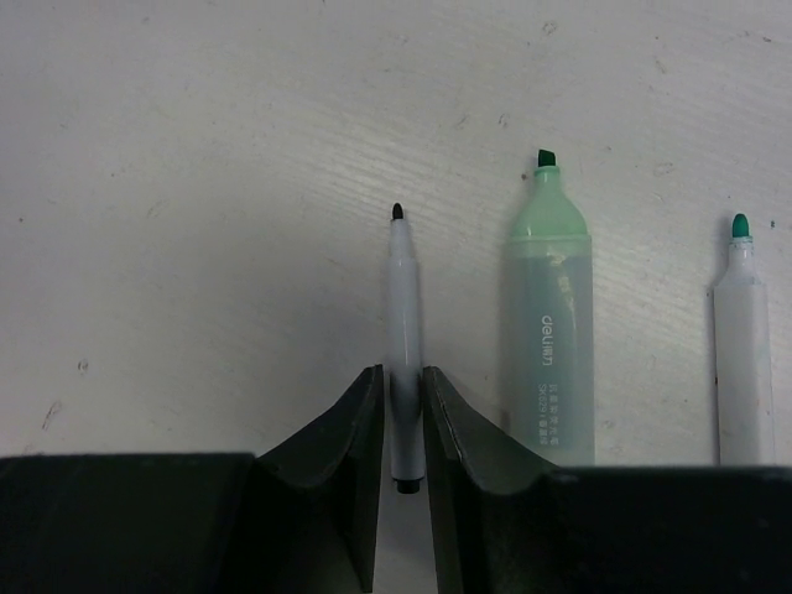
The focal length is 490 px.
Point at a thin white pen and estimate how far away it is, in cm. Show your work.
Pixel: (408, 464)
Opposite edges: (401, 207), (409, 492)
Size in the image = √((409 − 401)² + (492 − 207)²) = 285 px
Real size ≈ 8.8 cm
Depth = focal length × real size / size in the image = 490 × 8.8 / 285 = 15.1 cm
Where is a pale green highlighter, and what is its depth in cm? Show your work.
Pixel: (548, 250)
Opposite edges: (507, 308), (591, 307)
Size in the image = √((591 − 507)² + (308 − 307)²) = 84 px
Real size ≈ 2.4 cm
Depth = focal length × real size / size in the image = 490 × 2.4 / 84 = 14.0 cm
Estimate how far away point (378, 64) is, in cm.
15.4
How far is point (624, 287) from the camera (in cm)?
14.3
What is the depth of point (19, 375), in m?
0.176
